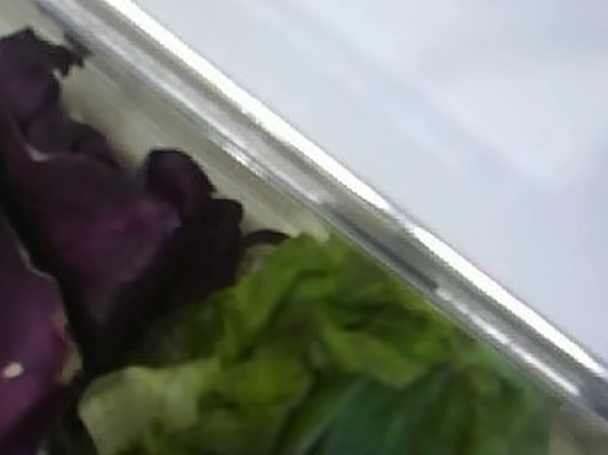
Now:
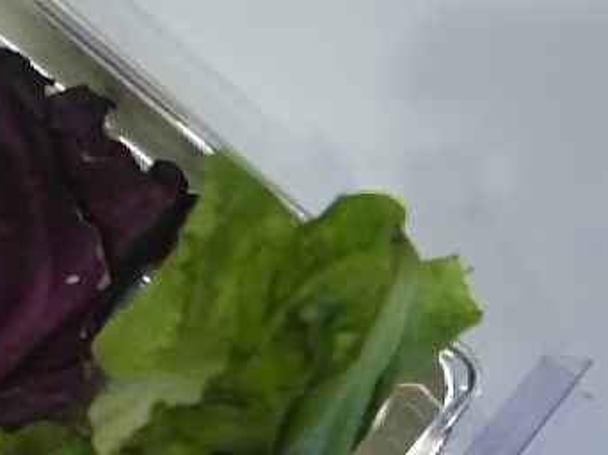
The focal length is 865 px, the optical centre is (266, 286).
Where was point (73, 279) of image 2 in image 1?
[14, 371]
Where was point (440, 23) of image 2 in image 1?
out of view
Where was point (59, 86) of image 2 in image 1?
out of view
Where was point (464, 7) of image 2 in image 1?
out of view
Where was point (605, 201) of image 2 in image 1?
out of view
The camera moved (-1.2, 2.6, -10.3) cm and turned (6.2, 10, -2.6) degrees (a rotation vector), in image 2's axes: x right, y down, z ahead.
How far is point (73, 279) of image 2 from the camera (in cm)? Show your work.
In image 1: (14, 371)
Lens distortion: small
With the camera's turn undone = (14, 371) rotated by (-6.2, -10, 2.6) degrees = (-173, 460)
Parallax in x = -173 - 73 = -246 px
Pixels from centre = -173 - 266 = -439 px
Depth = (focal length × move right - pixels from centre × move ahead) / parallax = (865 × (-1.2) - (-439) × (-10.3)) / (-246) = (-1038 - 4521.7) / (-246) = -5559.7 / (-246) = 22.6 cm
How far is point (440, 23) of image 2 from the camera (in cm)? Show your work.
In image 1: out of view, so can't triangulate
Depth by eye ≈ 28.3 cm
